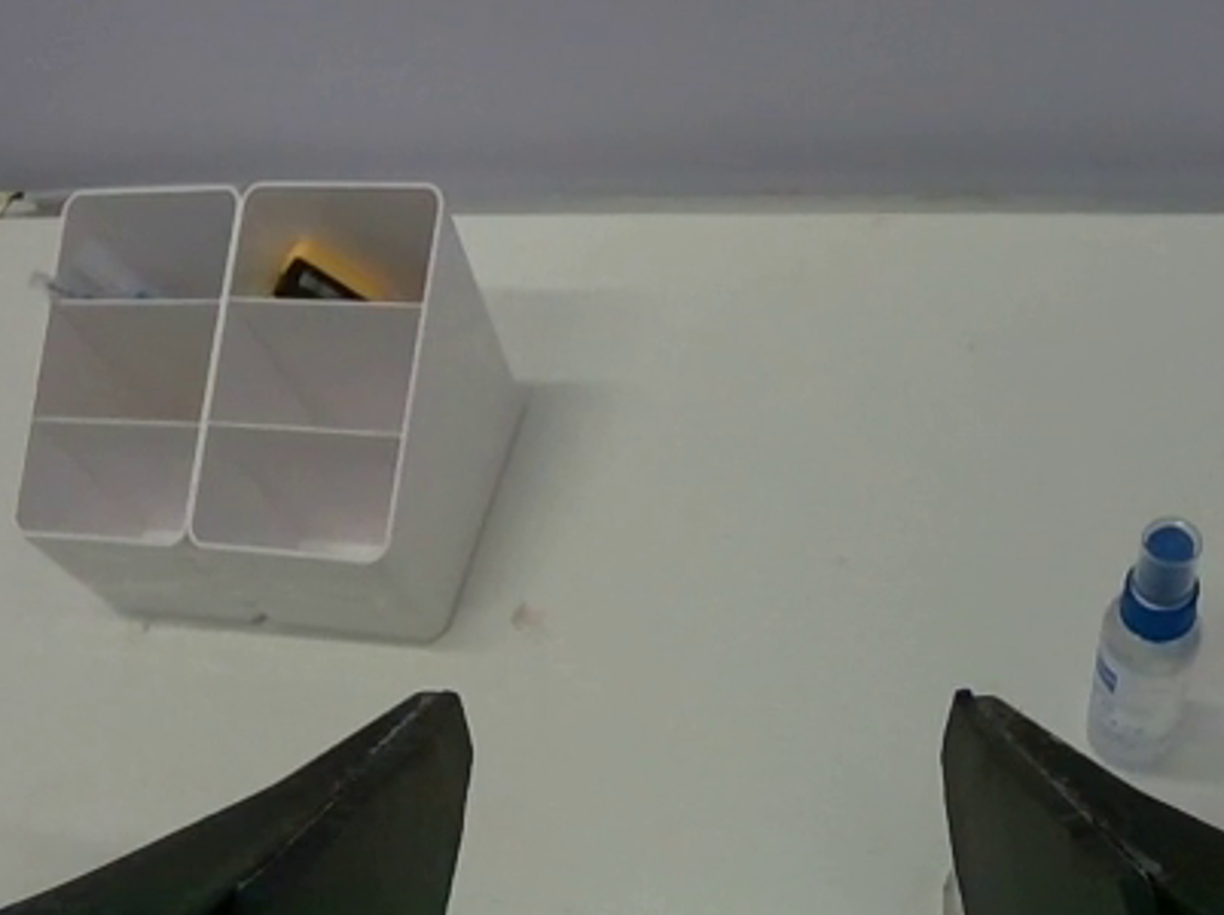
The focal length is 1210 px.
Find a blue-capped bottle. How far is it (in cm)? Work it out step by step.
Position in the image: (1146, 651)
Edges: (1103, 632), (1195, 653)
Size in the image = √((1195 − 1103)² + (653 − 632)²) = 94 px
True size ≈ 2.8 cm
Distance = focal length × true size ÷ size in the image = 1210 × 2.8 ÷ 94 = 36.0 cm
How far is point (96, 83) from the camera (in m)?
0.720
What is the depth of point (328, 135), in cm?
72.0
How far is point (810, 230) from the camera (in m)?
0.635
